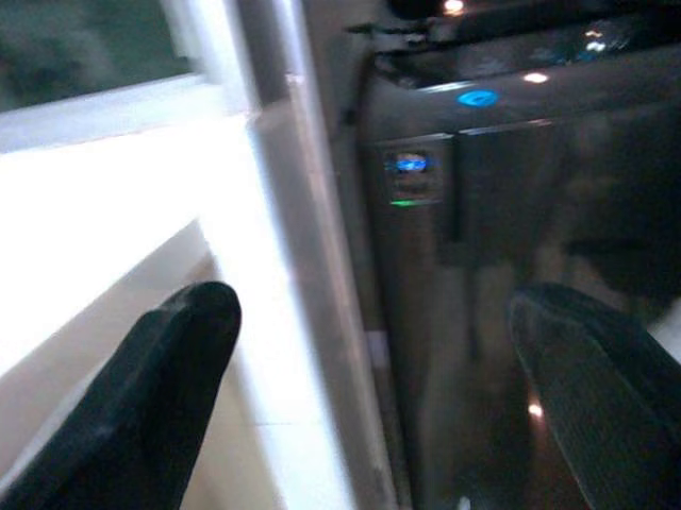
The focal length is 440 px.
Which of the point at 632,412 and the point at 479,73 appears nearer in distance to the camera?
the point at 632,412

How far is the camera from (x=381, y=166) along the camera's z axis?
0.438 meters

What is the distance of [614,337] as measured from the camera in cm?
7.0

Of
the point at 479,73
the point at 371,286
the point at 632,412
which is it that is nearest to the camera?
the point at 632,412

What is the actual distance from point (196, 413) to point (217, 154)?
28.9 centimetres

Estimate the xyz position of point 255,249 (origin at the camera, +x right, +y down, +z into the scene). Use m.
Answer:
(-0.076, -0.004, 0.377)

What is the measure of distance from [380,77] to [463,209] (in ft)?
0.517

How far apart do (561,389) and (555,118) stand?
0.392 m

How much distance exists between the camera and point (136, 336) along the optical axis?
0.072 meters

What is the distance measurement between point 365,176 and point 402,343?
21.5cm

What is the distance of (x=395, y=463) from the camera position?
634 mm

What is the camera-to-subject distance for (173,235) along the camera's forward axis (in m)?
0.332

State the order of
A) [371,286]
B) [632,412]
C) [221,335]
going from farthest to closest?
[371,286]
[221,335]
[632,412]

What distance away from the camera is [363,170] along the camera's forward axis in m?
0.442

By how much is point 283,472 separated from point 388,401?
0.174 metres

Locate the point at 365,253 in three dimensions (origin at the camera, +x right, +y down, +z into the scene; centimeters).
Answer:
(2.5, 0.0, 48.2)

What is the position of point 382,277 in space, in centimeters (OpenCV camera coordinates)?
(4.5, 2.8, 49.3)

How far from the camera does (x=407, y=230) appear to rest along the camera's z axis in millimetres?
463

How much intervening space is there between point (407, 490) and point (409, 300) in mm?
351

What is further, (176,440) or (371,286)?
(371,286)

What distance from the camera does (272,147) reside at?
0.378 metres

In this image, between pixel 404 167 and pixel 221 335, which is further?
pixel 404 167

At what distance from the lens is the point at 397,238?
0.468 metres
